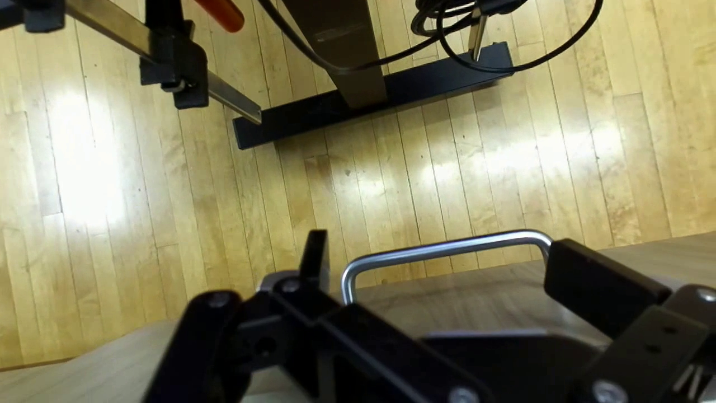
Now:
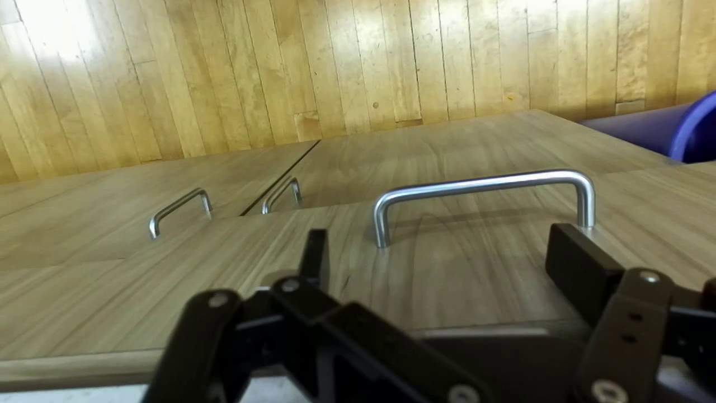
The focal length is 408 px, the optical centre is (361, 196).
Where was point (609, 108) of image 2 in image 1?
hidden
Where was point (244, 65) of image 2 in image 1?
[259, 246]
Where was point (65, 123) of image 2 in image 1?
[82, 304]
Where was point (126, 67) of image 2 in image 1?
[149, 250]
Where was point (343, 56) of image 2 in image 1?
[352, 237]
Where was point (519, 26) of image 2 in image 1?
[514, 207]
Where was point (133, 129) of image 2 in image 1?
[147, 308]
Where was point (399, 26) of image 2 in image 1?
[403, 209]
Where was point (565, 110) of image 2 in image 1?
hidden
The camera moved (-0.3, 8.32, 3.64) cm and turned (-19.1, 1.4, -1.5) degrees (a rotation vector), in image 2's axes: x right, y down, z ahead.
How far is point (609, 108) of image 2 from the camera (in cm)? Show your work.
Same point in image 1: hidden, so can't triangulate
Estimated depth ≈ 87.0 cm
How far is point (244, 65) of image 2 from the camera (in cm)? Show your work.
Same point in image 1: (259, 246)
Lens distortion: small
Corrected for the turn = (259, 246) rotated by (19.1, -1.4, 1.5) degrees = (247, 105)
Parallax in y = 105 - 65 = 40 px
Pixels from centre = 105 - 196 = -91 px
Depth = (focal length * move down - pixels from centre * move ahead) / parallax = (408 * 8.32 - (-91) * 3.64) / 40 = (3394.56 - (-331.24)) / 40 = 3725.8 / 40 = 93.1 cm
